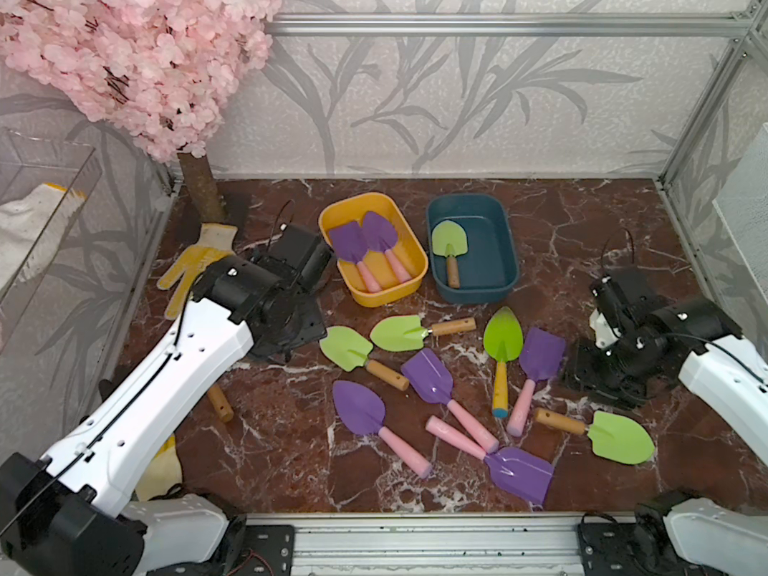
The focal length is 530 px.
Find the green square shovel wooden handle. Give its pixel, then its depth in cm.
(448, 239), 110.8 cm
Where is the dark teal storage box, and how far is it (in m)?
(488, 272), 1.046 m
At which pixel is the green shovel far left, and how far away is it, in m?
(217, 397), 0.876 m
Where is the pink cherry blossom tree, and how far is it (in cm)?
(149, 11), 67.3 cm
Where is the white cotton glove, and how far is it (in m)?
(19, 239), 0.704 m
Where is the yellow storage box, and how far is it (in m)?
(380, 258), 1.085 m
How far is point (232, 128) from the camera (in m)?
1.17
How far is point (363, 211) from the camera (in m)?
1.15
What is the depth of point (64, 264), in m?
0.92
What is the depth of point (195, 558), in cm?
60.9
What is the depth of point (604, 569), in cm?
73.4
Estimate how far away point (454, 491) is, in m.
0.81
